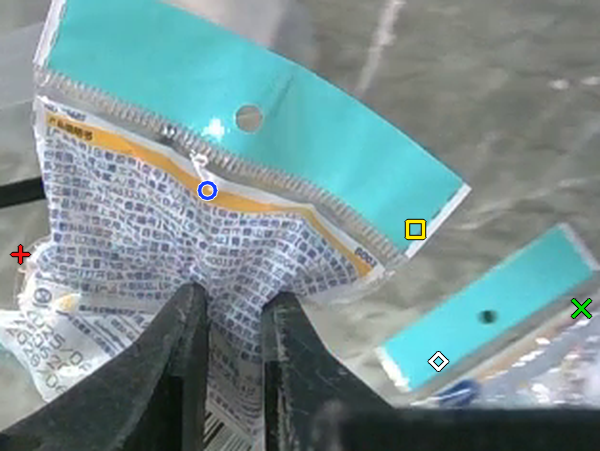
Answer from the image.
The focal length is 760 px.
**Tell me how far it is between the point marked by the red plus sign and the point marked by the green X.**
around 24.8 centimetres

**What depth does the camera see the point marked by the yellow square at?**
around 14.0 centimetres

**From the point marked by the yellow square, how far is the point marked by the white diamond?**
around 14.1 centimetres

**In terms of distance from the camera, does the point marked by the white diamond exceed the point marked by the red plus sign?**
no

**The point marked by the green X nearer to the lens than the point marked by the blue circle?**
no

